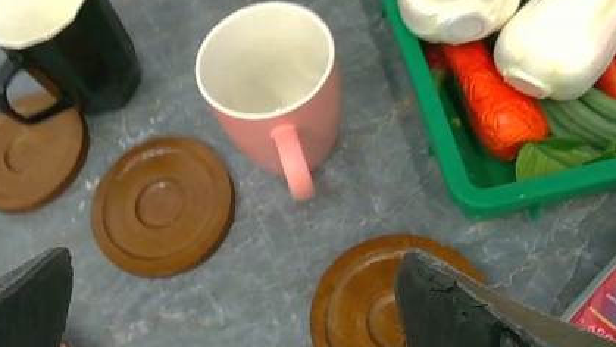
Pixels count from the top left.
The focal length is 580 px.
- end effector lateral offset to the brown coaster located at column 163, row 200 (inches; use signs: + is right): -2.0
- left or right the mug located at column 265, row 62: right
